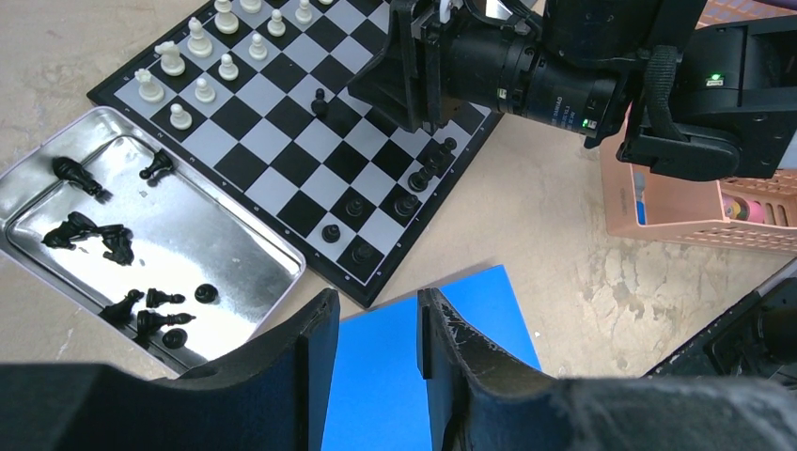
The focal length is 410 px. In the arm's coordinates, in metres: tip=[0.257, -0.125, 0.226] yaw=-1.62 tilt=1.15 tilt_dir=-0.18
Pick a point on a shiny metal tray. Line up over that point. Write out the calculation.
Shiny metal tray: at (203, 243)
Where the gripper would land: (324, 329)
Error right in the image ≈ -0.101 m
Error up in the image ≈ 0.065 m
Image right, in the arm's axes = (cos(yaw), sin(yaw)) = (cos(-1.62), sin(-1.62)) = (-0.049, -0.999)
Image up, in the arm's axes = (-sin(yaw), cos(yaw)) = (0.999, -0.049)
Move = error right · image right + error up · image up = -0.101 · (-0.049, -0.999) + 0.065 · (0.999, -0.049) = (0.070, 0.098) m
New position = tip + move = (0.257, -0.125) + (0.070, 0.098) = (0.327, -0.027) m
Distance to move = √(0.070² + 0.098²) = 0.120 m
Already lined up (within 0.02 m)? 0.120 ≥ 0.02, so no
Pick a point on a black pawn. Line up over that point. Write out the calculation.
Black pawn: at (162, 162)
Where the gripper would land: (324, 329)
Error right in the image ≈ -0.138 m
Error up in the image ≈ 0.126 m
Image right, in the arm's axes = (cos(yaw), sin(yaw)) = (cos(-1.62), sin(-1.62)) = (-0.049, -0.999)
Image up, in the arm's axes = (-sin(yaw), cos(yaw)) = (0.999, -0.049)
Move = error right · image right + error up · image up = -0.138 · (-0.049, -0.999) + 0.126 · (0.999, -0.049) = (0.133, 0.132) m
New position = tip + move = (0.257, -0.125) + (0.133, 0.132) = (0.390, 0.007) m
Distance to move = √(0.133² + 0.132²) = 0.187 m
Already lined up (within 0.02 m)? 0.187 ≥ 0.02, so no
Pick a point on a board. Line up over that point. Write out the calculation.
Board: at (294, 162)
Where the gripper would land: (324, 329)
Error right in the image ≈ -0.036 m
Error up in the image ≈ 0.140 m
Image right, in the arm's axes = (cos(yaw), sin(yaw)) = (cos(-1.62), sin(-1.62)) = (-0.049, -0.999)
Image up, in the arm's axes = (-sin(yaw), cos(yaw)) = (0.999, -0.049)
Move = error right · image right + error up · image up = -0.036 · (-0.049, -0.999) + 0.140 · (0.999, -0.049) = (0.142, 0.029) m
New position = tip + move = (0.257, -0.125) + (0.142, 0.029) = (0.399, -0.096) m
Distance to move = √(0.142² + 0.029²) = 0.145 m
Already lined up (within 0.02 m)? 0.145 ≥ 0.02, so no
